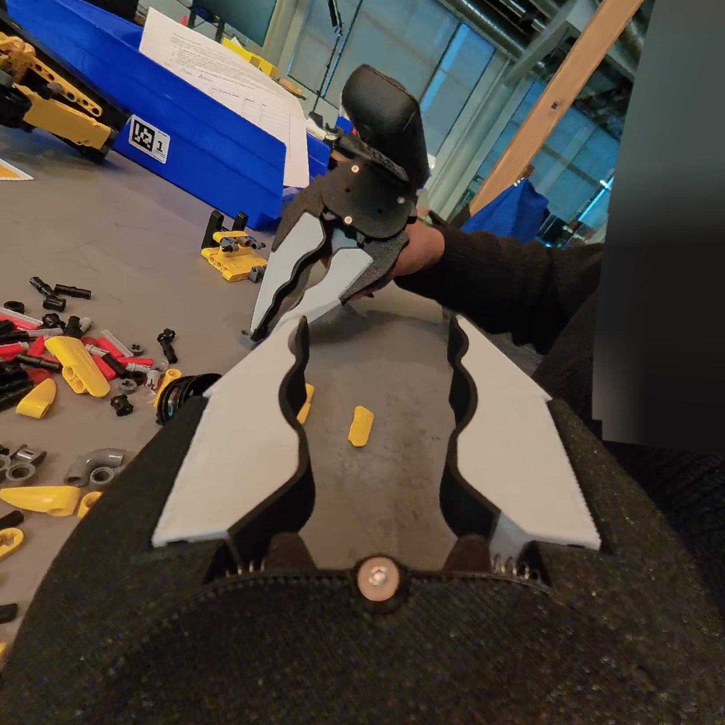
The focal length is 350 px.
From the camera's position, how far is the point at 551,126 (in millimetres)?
2262

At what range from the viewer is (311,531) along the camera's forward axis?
0.179 metres

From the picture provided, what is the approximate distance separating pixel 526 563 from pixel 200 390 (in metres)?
0.158

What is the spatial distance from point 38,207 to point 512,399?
1.120 feet

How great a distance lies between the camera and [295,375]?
10.2cm

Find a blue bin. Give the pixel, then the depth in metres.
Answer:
(167, 91), 0.352 metres

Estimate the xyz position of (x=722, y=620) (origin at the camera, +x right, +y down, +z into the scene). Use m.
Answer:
(0.142, 0.101, 0.134)

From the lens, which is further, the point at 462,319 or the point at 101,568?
the point at 462,319

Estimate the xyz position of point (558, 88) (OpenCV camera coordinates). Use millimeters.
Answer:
(1269, -1773, 2160)

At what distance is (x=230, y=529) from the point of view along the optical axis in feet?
0.211

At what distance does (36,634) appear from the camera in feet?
0.176

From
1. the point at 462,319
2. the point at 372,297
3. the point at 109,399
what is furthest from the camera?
the point at 372,297

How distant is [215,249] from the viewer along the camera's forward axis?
1.066ft

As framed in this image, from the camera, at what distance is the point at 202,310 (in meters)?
0.266

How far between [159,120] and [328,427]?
14.57 inches

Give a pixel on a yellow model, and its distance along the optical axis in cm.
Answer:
[30, 100], 26.6 cm

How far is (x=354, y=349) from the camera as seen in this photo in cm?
32.9

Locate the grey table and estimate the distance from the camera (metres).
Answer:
(144,251), 0.286 metres

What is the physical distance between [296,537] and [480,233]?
1.237ft
